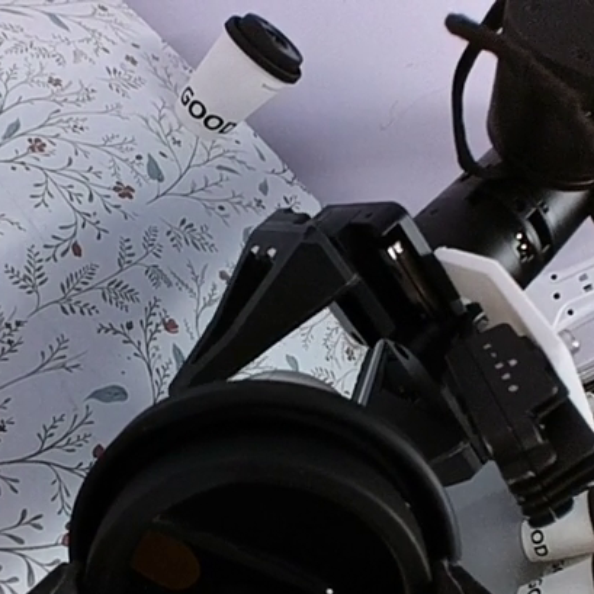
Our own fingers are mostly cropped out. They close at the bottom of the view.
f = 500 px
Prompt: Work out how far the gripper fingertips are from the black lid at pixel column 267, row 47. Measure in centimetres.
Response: Approx. 42.7 cm

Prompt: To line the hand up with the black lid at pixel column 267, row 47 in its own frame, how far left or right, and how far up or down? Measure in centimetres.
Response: 0.9 cm to the right / 15.6 cm up

